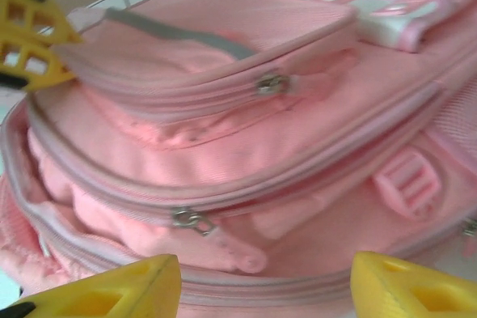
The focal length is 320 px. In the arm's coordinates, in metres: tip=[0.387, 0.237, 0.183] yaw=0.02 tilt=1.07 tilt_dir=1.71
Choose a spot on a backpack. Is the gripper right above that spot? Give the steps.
Backpack: at (267, 158)
Going straight down, the gripper lands at: (298, 310)
Error right in the image: about -0.003 m
Error up in the image: about 0.053 m
Image right, in the arm's axes = (cos(yaw), sin(yaw)) = (cos(0.02), sin(0.02)) = (1.000, 0.020)
Image up, in the arm's axes = (-sin(yaw), cos(yaw)) = (-0.020, 1.000)
Move = error right * image right + error up * image up = -0.003 * (1.000, 0.020) + 0.053 * (-0.020, 1.000) = (-0.004, 0.053) m
Goal = tip + move = (0.387, 0.237) + (-0.004, 0.053) = (0.383, 0.290) m
Distance to move = sqrt((-0.004)^2 + 0.053^2) = 0.053 m
Lined up (within 0.02 m)? 0.053 >= 0.02, so no
